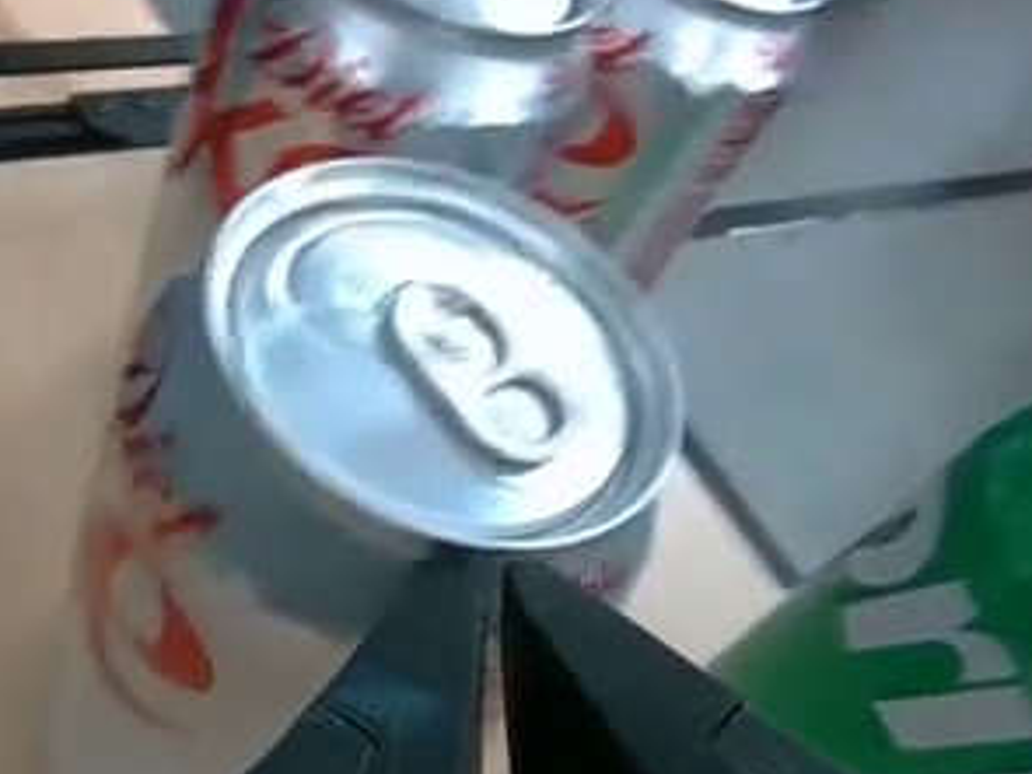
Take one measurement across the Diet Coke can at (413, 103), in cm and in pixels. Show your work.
Actual size ≈ 5.7 cm
Opposite edges: (203, 45), (543, 139)
Apparent size = √((543 - 203)² + (139 - 45)²) = 353 px
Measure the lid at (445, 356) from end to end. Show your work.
Actual size ≈ 5.5 cm
Opposite edges: (224, 224), (659, 485)
Apparent size = √((659 - 224)² + (485 - 224)²) = 507 px
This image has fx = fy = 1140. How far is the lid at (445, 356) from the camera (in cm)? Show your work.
Depth = focal length · actual size / apparent size = 1140 · 5.5 / 507 = 12.4 cm
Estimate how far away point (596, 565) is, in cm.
11.8
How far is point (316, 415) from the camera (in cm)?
11.3
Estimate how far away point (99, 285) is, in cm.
27.1
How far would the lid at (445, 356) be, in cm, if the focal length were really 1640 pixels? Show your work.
Depth = focal length · actual size / apparent size = 1640 · 5.5 / 507 = 17.8 cm
